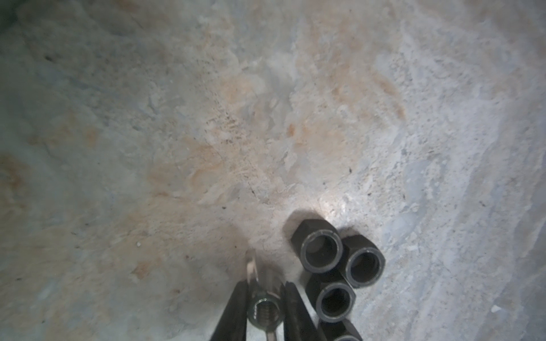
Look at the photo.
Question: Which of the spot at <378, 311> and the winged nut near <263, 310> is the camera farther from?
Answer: The spot at <378, 311> sits farther back.

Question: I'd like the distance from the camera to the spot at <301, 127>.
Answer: Roughly 9 cm from the viewpoint.

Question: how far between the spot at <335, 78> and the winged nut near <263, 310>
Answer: Roughly 10 cm.

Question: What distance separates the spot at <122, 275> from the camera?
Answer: Depth: 9 cm.

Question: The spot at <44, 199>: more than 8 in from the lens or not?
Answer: No

